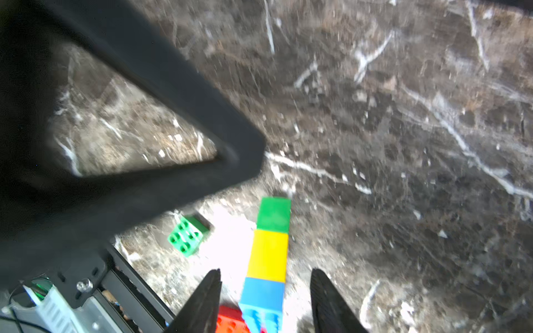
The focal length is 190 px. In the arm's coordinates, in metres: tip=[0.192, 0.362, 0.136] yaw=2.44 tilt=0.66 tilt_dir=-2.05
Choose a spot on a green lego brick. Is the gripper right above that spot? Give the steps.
Green lego brick: pixel (274, 219)
Going straight down, the gripper lands at: (283, 238)
Offset right in the picture: about -0.006 m
Offset up in the picture: about 0.022 m
Picture right, in the arm's axes = (cos(yaw), sin(yaw)) = (cos(2.44), sin(2.44)) = (-0.764, 0.645)
Picture up, in the arm's axes = (-sin(yaw), cos(yaw)) = (-0.645, -0.764)
Move = offset right * picture right + offset up * picture up = -0.006 * (-0.764, 0.645) + 0.022 * (-0.645, -0.764) = (-0.010, -0.021) m
New position = tip + move = (0.192, 0.362) + (-0.010, -0.021) = (0.182, 0.341) m
Distance to move = sqrt((-0.010)^2 + (-0.021)^2) = 0.023 m
Lined up (within 0.02 m)? 0.023 >= 0.02, so no
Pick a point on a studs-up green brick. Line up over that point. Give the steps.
Studs-up green brick: pixel (186, 237)
Going straight down, the gripper lands at: (283, 238)
Offset right in the picture: about -0.111 m
Offset up in the picture: about 0.000 m
Picture right, in the arm's axes = (cos(yaw), sin(yaw)) = (cos(2.44), sin(2.44)) = (-0.764, 0.645)
Picture up, in the arm's axes = (-sin(yaw), cos(yaw)) = (-0.645, -0.764)
Move = offset right * picture right + offset up * picture up = -0.111 * (-0.764, 0.645) + 0.000 * (-0.645, -0.764) = (0.085, -0.072) m
New position = tip + move = (0.192, 0.362) + (0.085, -0.072) = (0.277, 0.290) m
Distance to move = sqrt(0.085^2 + (-0.072)^2) = 0.111 m
Lined up before the move (within 0.02 m)? 0.111 >= 0.02, so no
